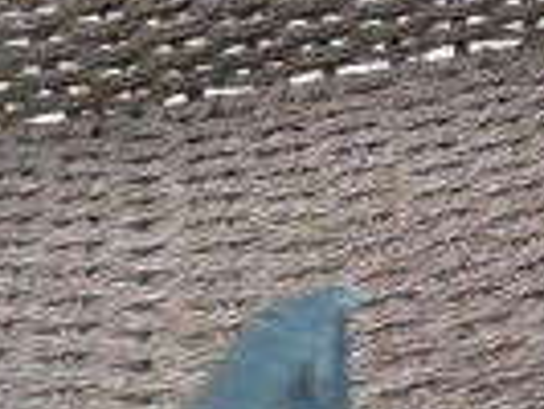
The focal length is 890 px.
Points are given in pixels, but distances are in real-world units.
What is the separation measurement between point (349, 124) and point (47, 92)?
11.4 cm

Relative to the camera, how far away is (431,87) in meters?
0.346

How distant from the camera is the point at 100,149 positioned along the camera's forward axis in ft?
1.161

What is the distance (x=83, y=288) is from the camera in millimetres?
307

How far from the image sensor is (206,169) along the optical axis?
0.336m

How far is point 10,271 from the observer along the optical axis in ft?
1.048

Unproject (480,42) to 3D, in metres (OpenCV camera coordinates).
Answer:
(0.083, -0.065, 0.355)

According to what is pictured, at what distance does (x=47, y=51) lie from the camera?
0.357 meters

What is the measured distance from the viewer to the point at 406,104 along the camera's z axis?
13.47 inches

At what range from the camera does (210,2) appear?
1.140 feet

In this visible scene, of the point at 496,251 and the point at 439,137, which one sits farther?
the point at 439,137

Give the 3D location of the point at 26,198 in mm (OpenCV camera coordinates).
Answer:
(-83, -1, 343)

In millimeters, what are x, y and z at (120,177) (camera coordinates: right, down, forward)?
(-51, -9, 341)

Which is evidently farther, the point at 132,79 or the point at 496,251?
the point at 132,79

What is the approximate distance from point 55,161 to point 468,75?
0.513 ft

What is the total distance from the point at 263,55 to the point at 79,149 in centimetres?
7.6

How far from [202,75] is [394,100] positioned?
0.242 feet

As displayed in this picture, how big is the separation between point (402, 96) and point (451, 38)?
0.033 m

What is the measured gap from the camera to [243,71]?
362 mm

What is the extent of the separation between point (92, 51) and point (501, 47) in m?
0.154
